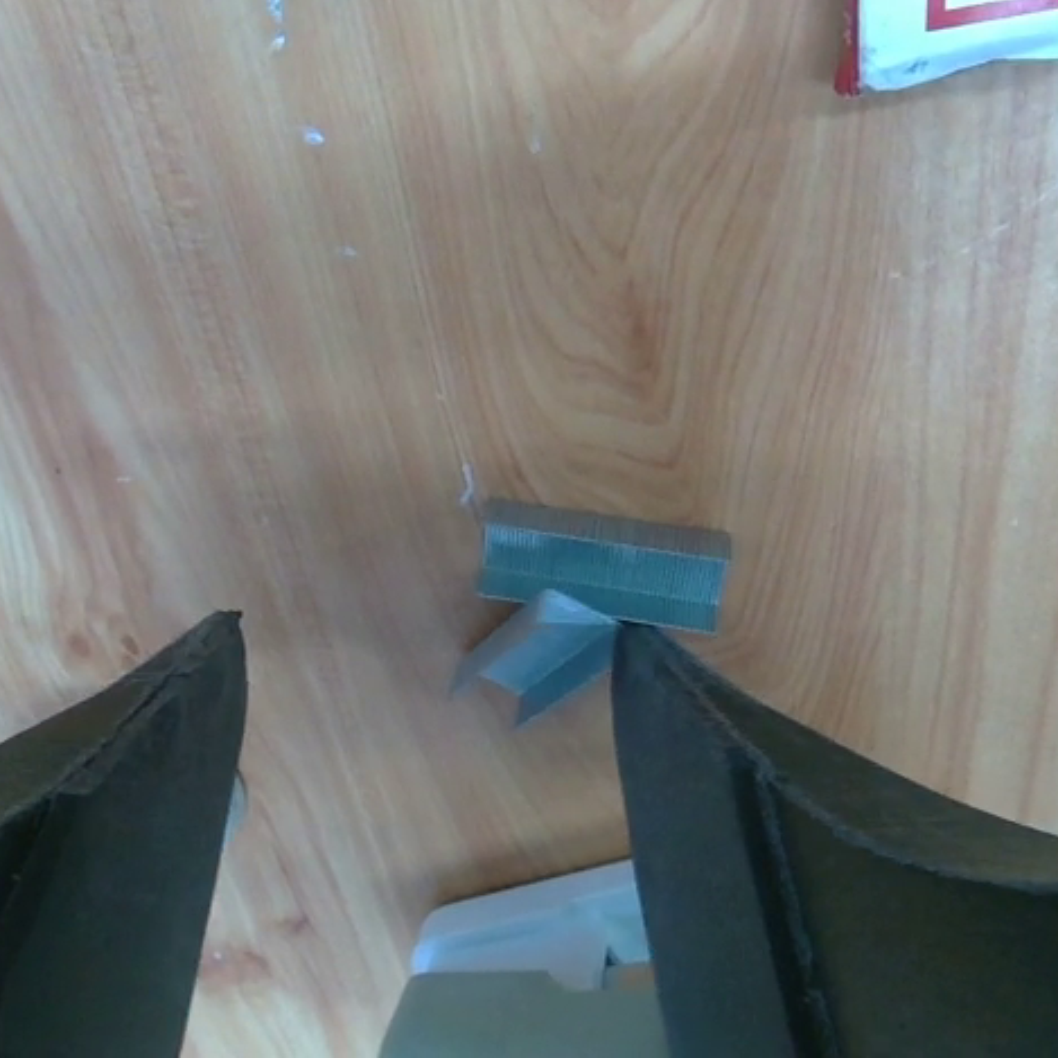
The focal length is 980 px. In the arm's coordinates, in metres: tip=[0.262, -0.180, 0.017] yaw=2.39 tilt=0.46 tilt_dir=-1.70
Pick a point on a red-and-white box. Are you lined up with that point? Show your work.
Red-and-white box: pixel (935, 21)
Going straight down, the gripper lands at: (443, 606)
Offset right in the picture ~ 0.050 m
Offset up in the picture ~ 0.087 m
Picture right, in the arm's axes = (cos(yaw), sin(yaw)) = (cos(2.39), sin(2.39)) = (-0.731, 0.683)
Picture up, in the arm's axes = (-sin(yaw), cos(yaw)) = (-0.683, -0.731)
Move = offset right * picture right + offset up * picture up = 0.050 * (-0.731, 0.683) + 0.087 * (-0.683, -0.731) = (-0.096, -0.029) m
New position = tip + move = (0.262, -0.180) + (-0.096, -0.029) = (0.166, -0.209) m
Distance to move = sqrt((-0.096)**2 + (-0.029)**2) = 0.100 m
Lined up (within 0.02 m)? 0.100 >= 0.02, so no
